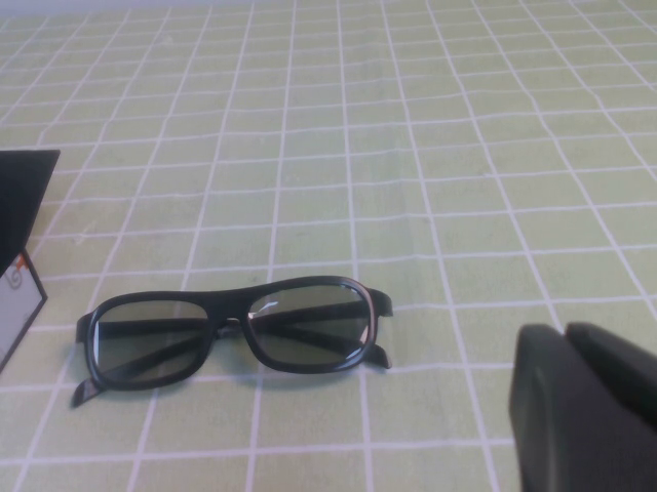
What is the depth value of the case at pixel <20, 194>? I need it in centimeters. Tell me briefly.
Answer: Approximately 34.1 cm.
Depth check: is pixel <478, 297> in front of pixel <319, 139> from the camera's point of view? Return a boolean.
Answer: true
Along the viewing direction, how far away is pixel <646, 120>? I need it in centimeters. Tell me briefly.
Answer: Somewhere near 45.9 cm.
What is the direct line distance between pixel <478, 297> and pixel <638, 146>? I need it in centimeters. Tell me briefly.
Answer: Roughly 19.5 cm.
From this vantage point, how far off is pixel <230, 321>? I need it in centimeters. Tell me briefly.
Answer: Maybe 32.3 cm.
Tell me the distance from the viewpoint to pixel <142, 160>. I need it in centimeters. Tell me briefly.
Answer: 47.3 cm.
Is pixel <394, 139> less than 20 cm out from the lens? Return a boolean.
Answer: false
